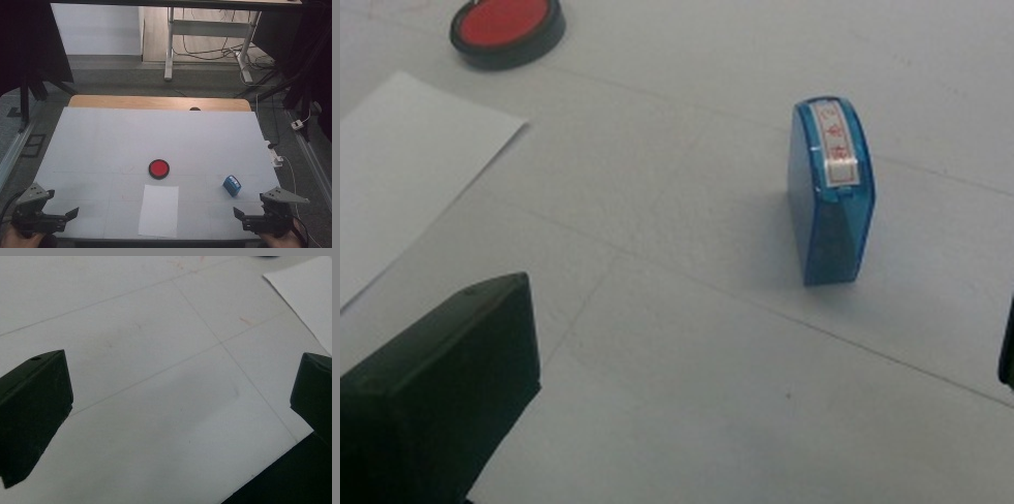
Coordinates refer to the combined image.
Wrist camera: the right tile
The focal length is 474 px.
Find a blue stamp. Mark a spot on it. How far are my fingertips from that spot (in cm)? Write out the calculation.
Where the fingertips would meet: at (761, 287), depth ≈ 11.2 cm
Blue stamp: at (829, 194), depth ≈ 14.6 cm
Ahead = object depth - fingertip depth = 14.6 - 11.2 = 3.4 cm
Right of the fingertips ≈ 2.4 cm
Down from the fingertips ≈ -2.7 cm
Distance = sqrt(ahead^2 + right^2 + down^2) = sqrt(3.4^2 + 2.4^2 + (-2.7)^2) = 5.0 cm
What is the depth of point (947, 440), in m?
0.156
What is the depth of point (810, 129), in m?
0.157
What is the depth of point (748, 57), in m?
0.264
